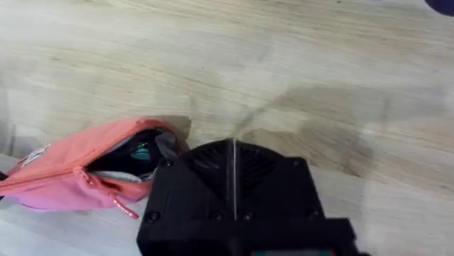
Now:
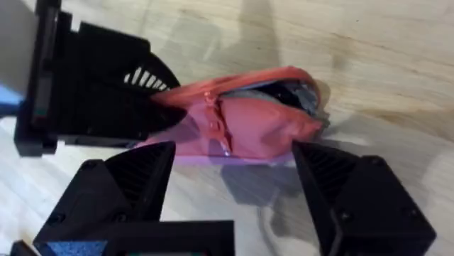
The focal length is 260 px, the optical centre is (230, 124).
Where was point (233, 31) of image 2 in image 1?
[106, 78]
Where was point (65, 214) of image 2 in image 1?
on the gripper
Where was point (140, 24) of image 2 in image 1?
[14, 73]
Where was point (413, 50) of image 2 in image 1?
[243, 89]
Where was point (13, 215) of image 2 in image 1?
out of view
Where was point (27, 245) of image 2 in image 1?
out of view
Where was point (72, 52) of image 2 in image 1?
out of view
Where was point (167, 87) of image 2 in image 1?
moved
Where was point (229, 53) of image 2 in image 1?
[105, 98]
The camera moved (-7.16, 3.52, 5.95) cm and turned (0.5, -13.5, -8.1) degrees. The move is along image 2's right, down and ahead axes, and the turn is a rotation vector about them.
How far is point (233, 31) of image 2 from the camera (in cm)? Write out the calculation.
Same point in image 1: (106, 78)
Lens distortion: small
Without the rotation = (106, 78) rotated by (-0.5, 13.5, 8.1) degrees = (181, 72)
Disparity in x = 181 - 233 = -52 px
Pixels from centre = 181 - 230 = -49 px
Depth = (focal length * move right - pixels from centre * move ahead) / disparity = (260 * (-7.16) - (-49) * 5.95) / (-52) = (-1861.6 - (-291.55)) / (-52) = -1570.05 / (-52) = 30.2 cm
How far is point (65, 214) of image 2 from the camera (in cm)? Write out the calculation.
Same point in image 1: it moves with the camera, so can't triangulate
Estimated depth ~ 11.3 cm
